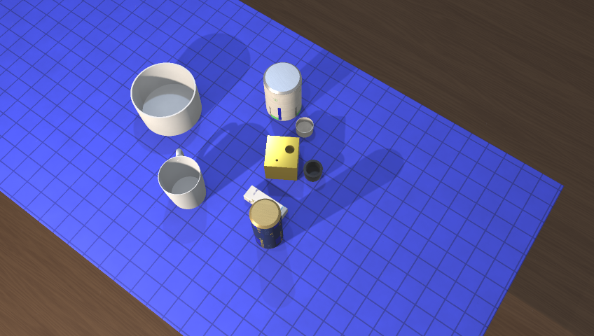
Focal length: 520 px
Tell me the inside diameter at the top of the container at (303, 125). 1.3 inches
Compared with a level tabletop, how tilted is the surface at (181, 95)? 0 deg
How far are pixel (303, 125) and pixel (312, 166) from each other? 3.7 inches
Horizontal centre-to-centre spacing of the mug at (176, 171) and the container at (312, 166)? 9.7 inches
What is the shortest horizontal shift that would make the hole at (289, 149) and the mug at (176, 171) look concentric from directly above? 8.2 inches
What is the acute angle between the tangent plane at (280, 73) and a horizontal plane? 0 deg
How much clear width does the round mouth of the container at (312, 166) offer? 1.1 inches
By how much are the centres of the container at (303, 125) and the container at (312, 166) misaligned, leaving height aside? 4.0 inches
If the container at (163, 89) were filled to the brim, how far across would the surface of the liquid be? 4.8 inches
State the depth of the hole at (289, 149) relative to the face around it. 1.1 inches
